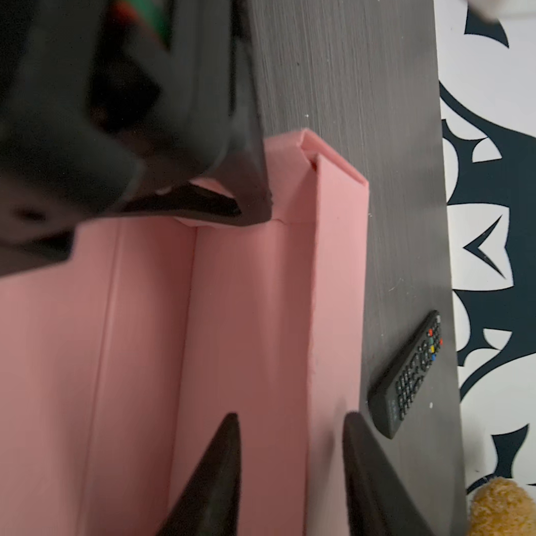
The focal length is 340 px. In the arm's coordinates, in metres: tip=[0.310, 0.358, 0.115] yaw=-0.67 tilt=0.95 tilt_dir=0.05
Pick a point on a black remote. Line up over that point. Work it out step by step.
Black remote: at (393, 393)
Going straight down, the gripper lands at: (136, 364)
Offset right in the image ≈ 0.222 m
Offset up in the image ≈ -0.061 m
Image right, in the arm's axes = (cos(yaw), sin(yaw)) = (cos(-0.67), sin(-0.67)) = (0.784, -0.621)
Image up, in the arm's axes = (-sin(yaw), cos(yaw)) = (0.621, 0.784)
Move = offset right × image right + offset up × image up = 0.222 × (0.784, -0.621) + (-0.061) × (0.621, 0.784) = (0.136, -0.186) m
Target = tip + move = (0.310, 0.358) + (0.136, -0.186) = (0.446, 0.172) m
Distance to move = √(0.136² + (-0.186)²) = 0.230 m
Lined up to begin with (within 0.02 m)? 0.230 ≥ 0.02, so no
